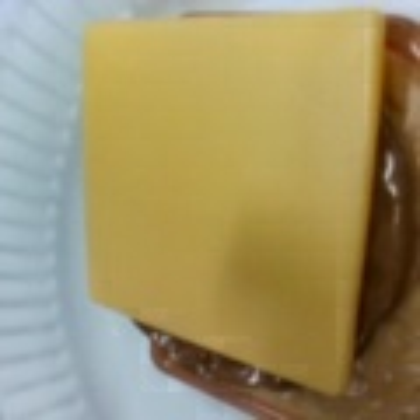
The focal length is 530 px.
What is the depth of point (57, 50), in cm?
13.4
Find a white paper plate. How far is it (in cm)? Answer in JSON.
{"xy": [64, 355], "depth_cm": 16.1}
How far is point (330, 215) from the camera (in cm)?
8.5
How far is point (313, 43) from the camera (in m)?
0.081
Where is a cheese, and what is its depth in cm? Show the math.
Position in the image: (229, 162)
Endpoints: (216, 347), (236, 19)
Size in pixels = sqrt((236 - 216)^2 + (347 - 19)^2) = 329 px
Real size ≈ 6.1 cm
Distance from the camera = focal length * real size / size in pixels = 530 * 6.1 / 329 = 9.8 cm
